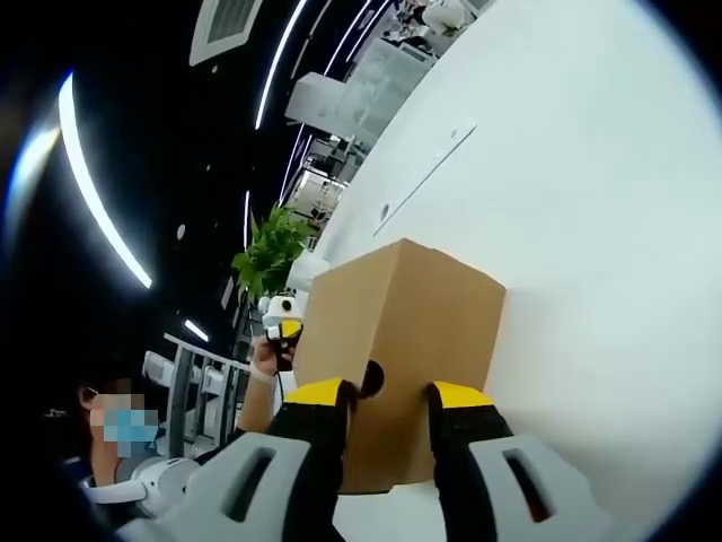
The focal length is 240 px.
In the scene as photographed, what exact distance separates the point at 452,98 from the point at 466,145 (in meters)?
0.186

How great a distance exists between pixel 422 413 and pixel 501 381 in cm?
7.1

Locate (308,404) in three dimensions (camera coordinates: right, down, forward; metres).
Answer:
(-0.029, 0.056, 0.088)

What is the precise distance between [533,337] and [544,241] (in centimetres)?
7.1

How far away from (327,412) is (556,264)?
0.535ft

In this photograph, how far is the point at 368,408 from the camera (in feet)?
0.340

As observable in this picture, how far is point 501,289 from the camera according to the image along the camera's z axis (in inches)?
6.38

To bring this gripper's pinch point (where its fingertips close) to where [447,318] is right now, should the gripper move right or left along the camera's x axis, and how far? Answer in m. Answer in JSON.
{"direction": "right", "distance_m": 0.028}

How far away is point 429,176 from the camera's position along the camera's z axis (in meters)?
0.345

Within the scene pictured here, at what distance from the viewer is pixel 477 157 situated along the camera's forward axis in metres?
0.243

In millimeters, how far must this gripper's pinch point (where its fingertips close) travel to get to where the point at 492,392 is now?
82

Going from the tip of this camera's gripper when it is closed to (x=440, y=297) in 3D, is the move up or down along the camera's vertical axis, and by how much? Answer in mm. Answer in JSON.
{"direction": "up", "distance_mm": 43}

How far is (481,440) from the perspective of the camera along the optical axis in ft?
0.197

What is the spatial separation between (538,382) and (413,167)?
413 millimetres

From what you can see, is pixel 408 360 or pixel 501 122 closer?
pixel 408 360

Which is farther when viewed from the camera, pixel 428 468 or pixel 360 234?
pixel 360 234

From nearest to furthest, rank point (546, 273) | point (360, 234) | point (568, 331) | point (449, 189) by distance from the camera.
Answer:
point (568, 331) < point (546, 273) < point (449, 189) < point (360, 234)

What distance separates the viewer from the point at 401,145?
0.551 m

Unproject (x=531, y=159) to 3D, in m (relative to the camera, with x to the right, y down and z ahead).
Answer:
(0.143, -0.107, 0.164)

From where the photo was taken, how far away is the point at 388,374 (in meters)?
0.110

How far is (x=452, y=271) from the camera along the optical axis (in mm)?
133

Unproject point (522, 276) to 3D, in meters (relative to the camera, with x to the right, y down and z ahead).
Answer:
(0.110, 0.000, 0.154)

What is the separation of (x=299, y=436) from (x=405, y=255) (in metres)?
0.098

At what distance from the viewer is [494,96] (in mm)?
229

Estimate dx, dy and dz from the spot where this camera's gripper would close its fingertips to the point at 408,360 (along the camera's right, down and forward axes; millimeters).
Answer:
(5, -12, -12)

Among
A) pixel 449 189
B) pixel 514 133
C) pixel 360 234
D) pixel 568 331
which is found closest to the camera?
pixel 568 331

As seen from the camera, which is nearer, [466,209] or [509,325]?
[509,325]
